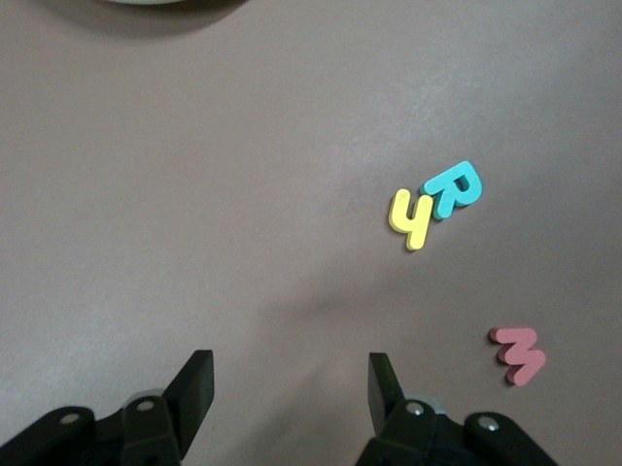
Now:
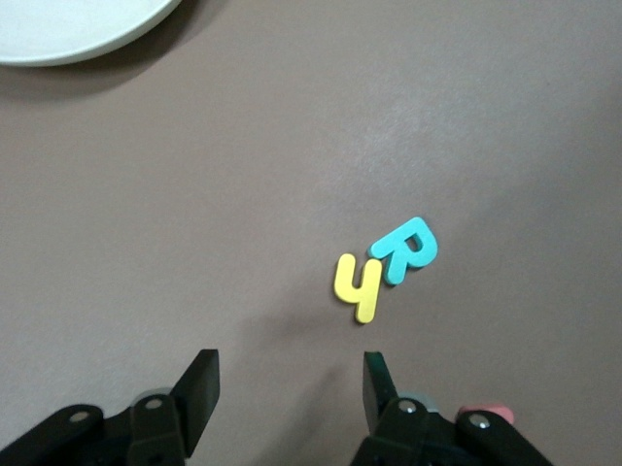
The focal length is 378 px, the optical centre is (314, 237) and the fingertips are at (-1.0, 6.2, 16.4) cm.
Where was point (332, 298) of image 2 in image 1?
[387, 227]
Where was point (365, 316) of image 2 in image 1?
[416, 244]
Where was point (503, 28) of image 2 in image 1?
out of view
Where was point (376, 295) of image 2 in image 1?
[427, 226]
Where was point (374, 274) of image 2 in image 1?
[426, 208]
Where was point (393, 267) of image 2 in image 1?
[442, 203]
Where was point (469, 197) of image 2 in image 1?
[512, 147]
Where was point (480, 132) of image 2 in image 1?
[526, 90]
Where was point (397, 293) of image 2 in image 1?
[443, 227]
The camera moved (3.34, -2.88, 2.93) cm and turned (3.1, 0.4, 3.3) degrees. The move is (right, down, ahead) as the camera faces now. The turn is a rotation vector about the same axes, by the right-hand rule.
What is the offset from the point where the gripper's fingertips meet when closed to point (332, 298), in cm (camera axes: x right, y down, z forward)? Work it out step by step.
In image 1: (387, 227)
Lens distortion: small
With the camera's turn undone = (387, 227) rotated by (-3.1, -0.4, -3.3) degrees = (384, 243)
Disparity in y = 243 - 298 = -55 px
Pixels from centre = 243 - 237 = 6 px
Depth = (focal length * move down - pixels from centre * move ahead) / disparity = (378 * (-2.88) - 6 * 2.93) / (-55) = (-1088.64 - 17.58) / (-55) = -1106.22 / (-55) = 20.1 cm
Right of the camera = (x - centre x) * depth / focal length = (332 - 314) * 20.1 / 378 = 1.0 cm
Down from the camera = (y - centre y) * depth / focal length = (298 - 237) * 20.1 / 378 = 3.2 cm
Offset = (right, down, depth) - fingertips = (1.0, 3.2, 20.1) - (-1.0, 6.2, 16.4) = (2.0, -3.0, 3.7) cm
Would the fingertips close on that exact spot? no
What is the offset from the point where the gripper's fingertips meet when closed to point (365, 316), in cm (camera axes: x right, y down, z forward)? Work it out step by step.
In image 1: (416, 244)
Lens distortion: small
With the camera's turn undone = (416, 244) rotated by (-3.1, -0.4, -3.3) degrees = (414, 259)
Disparity in y = 259 - 316 = -57 px
Pixels from centre = 259 - 237 = 22 px
Depth = (focal length * move down - pixels from centre * move ahead) / disparity = (378 * (-2.88) - 22 * 2.93) / (-57) = (-1088.64 - 64.46) / (-57) = -1153.1 / (-57) = 20.2 cm
Right of the camera = (x - centre x) * depth / focal length = (365 - 314) * 20.2 / 378 = 2.7 cm
Down from the camera = (y - centre y) * depth / focal length = (316 - 237) * 20.2 / 378 = 4.2 cm
Offset = (right, down, depth) - fingertips = (2.7, 4.2, 20.2) - (-1.0, 6.2, 16.4) = (3.7, -2.0, 3.8) cm
Would the fingertips close on that exact spot? no
